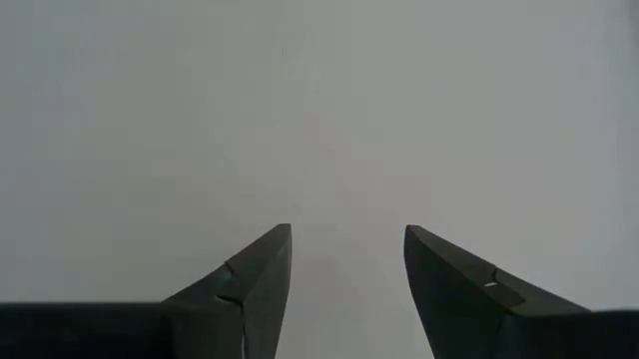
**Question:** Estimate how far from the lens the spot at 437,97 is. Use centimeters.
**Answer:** Approx. 22.8 cm

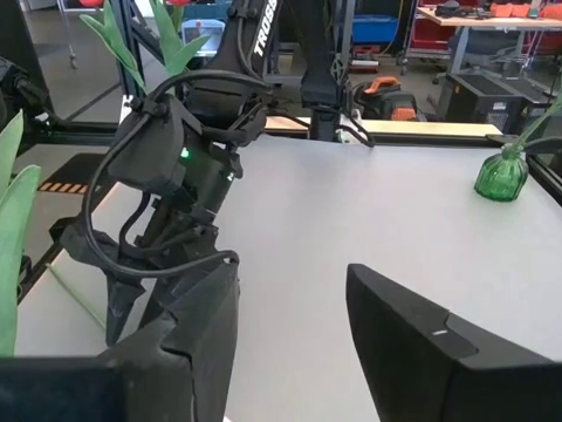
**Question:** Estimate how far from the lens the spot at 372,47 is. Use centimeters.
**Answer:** Approx. 383.3 cm

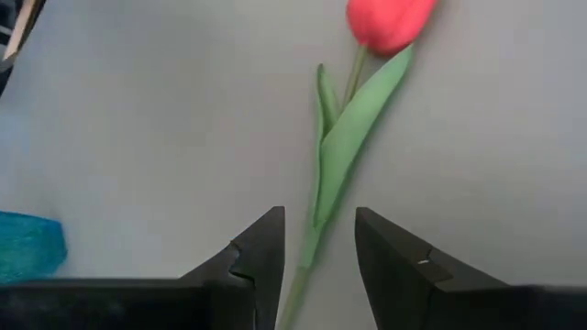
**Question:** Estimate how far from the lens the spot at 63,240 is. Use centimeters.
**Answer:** Approx. 29.9 cm

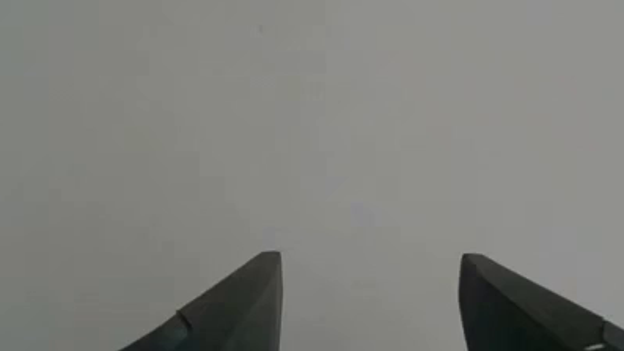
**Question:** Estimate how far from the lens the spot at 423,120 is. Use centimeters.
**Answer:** Approx. 22.5 cm

